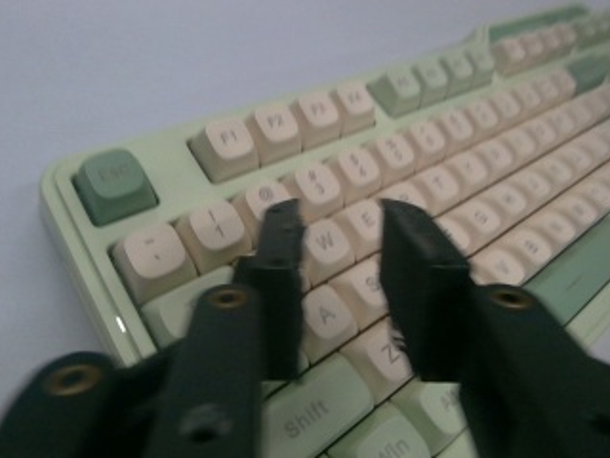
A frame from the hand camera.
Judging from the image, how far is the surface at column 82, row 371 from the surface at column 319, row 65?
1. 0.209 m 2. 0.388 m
1
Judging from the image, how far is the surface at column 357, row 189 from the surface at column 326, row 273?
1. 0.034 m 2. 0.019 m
1
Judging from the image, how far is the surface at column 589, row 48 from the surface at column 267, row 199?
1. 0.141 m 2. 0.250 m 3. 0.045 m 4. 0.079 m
2
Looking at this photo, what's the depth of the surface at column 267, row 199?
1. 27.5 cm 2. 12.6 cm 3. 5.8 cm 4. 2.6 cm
2
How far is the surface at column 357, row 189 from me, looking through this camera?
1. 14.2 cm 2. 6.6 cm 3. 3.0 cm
1
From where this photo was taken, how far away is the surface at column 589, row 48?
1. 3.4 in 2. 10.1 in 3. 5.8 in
2
